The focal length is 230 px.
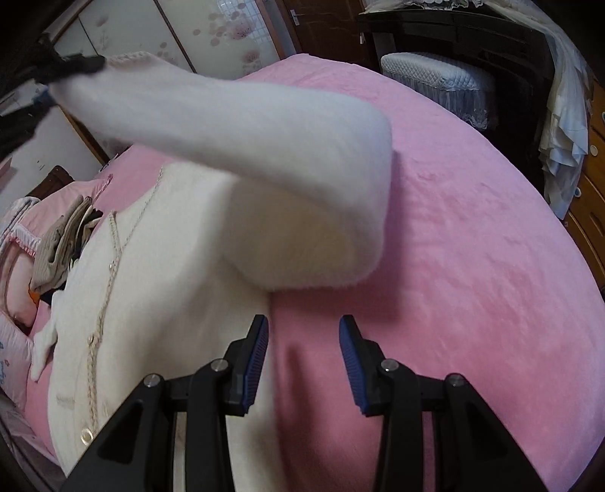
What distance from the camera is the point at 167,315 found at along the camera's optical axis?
187 mm

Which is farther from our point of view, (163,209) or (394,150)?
(163,209)

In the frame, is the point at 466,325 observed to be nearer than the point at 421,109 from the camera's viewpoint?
Yes

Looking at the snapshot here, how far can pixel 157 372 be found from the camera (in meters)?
0.16

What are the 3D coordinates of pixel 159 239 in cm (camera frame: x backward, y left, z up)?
(-25.7, 18.4, 2.8)

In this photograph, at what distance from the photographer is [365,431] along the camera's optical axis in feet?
0.34

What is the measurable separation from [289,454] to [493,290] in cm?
16.6

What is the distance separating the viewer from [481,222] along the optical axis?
14.1 cm

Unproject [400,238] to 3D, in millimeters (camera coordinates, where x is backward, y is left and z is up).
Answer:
(-161, -72, 16)

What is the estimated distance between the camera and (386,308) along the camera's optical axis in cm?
13.8

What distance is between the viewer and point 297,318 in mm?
155

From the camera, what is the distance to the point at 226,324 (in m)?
0.16

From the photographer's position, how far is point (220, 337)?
160 mm

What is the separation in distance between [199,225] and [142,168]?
1.887 ft

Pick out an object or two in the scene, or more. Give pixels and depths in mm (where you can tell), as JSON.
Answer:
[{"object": "raised sleeve", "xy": [272, 144]}, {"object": "covered stool", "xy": [435, 81]}, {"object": "pink bed", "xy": [472, 246], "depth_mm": 135}, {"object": "cream fuzzy cardigan", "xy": [159, 273], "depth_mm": 221}]

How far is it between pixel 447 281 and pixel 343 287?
0.235 ft

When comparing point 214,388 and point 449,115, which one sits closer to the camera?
point 214,388

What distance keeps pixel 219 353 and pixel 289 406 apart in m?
0.06
